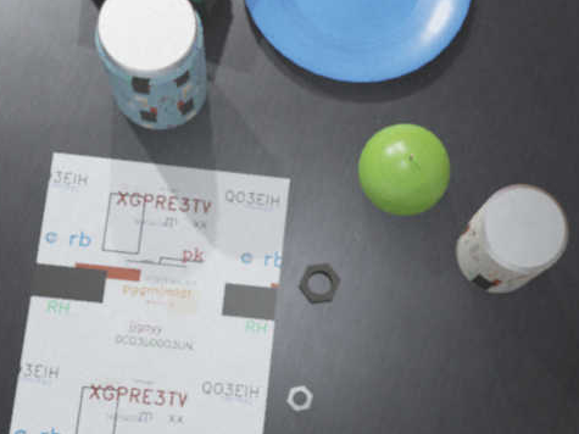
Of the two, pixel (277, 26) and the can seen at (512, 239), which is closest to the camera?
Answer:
the can seen at (512, 239)
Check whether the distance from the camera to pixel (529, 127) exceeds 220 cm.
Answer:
no
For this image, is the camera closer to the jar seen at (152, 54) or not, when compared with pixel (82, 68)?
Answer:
yes
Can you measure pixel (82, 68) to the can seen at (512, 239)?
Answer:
42.0 cm
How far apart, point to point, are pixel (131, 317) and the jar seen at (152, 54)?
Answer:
23.7 cm
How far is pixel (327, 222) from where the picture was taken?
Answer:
100.3 cm
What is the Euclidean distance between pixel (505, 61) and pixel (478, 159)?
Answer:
10.0 cm
